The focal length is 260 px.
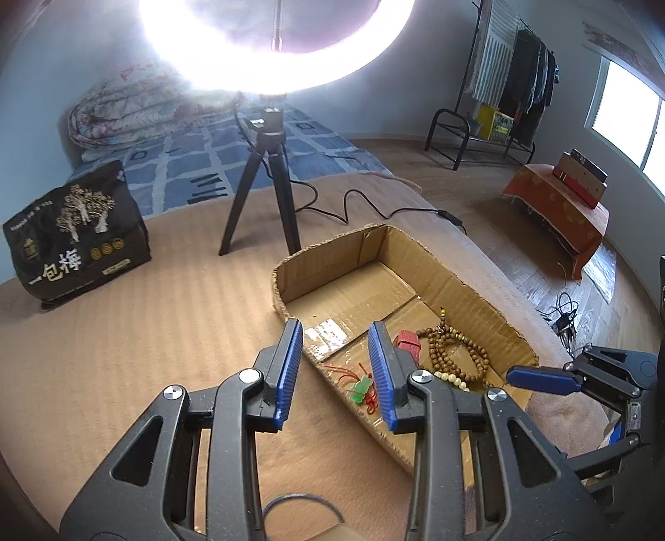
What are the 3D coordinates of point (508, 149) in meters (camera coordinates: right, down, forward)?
(2.034, -1.322, 2.260)

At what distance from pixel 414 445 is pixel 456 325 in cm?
14.9

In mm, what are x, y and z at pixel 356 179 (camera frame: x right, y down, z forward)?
(48, -174, 517)

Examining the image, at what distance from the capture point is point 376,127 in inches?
66.75

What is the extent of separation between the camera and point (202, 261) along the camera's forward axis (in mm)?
317

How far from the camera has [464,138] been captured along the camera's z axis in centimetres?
141.0

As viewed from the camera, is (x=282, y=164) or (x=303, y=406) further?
(x=282, y=164)

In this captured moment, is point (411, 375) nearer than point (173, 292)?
Yes

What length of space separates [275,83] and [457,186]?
1445mm

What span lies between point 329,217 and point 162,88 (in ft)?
2.659

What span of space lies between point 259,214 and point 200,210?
10.7 cm

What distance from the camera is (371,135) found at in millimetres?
1724

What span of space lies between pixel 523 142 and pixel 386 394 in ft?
8.796

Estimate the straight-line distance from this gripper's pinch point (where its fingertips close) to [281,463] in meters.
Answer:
0.149

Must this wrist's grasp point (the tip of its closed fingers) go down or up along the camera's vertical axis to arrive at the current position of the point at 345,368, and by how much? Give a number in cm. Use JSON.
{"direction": "down", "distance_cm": 7.0}

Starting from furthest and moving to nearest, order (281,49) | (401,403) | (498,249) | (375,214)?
(498,249) > (375,214) > (281,49) > (401,403)

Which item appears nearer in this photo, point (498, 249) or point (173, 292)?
point (173, 292)

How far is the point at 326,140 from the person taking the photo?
730mm

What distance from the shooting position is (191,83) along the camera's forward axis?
631 mm

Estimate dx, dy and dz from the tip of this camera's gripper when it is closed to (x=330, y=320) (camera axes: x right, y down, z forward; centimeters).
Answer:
(-0.4, 2.7, 14.1)

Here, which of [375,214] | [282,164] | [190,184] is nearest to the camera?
[282,164]

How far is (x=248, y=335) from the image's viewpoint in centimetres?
25.4

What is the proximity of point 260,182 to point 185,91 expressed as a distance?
599 mm

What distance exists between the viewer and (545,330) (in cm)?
30.0

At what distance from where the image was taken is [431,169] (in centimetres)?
148.4

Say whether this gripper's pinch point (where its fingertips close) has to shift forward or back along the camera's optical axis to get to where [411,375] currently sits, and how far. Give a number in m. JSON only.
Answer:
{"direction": "back", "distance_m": 0.051}

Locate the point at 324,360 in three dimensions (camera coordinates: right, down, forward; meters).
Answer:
(-0.009, 0.096, 0.238)
